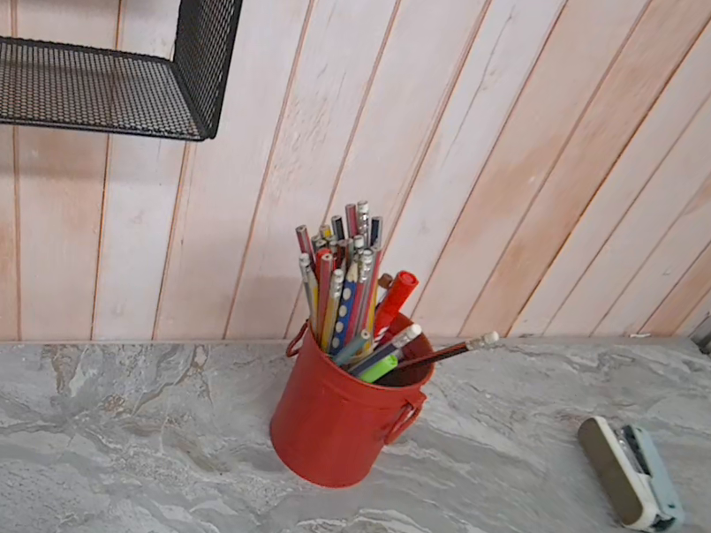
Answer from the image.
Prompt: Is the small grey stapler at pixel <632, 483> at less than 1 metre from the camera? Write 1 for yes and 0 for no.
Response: 1

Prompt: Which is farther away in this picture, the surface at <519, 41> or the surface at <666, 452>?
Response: surface at <666, 452>

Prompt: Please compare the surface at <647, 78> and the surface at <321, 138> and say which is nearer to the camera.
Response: surface at <321, 138>

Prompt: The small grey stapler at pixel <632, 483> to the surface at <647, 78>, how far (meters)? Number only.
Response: 0.322

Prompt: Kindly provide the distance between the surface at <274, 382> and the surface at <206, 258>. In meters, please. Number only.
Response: 0.126

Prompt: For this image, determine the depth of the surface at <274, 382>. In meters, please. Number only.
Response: 0.555

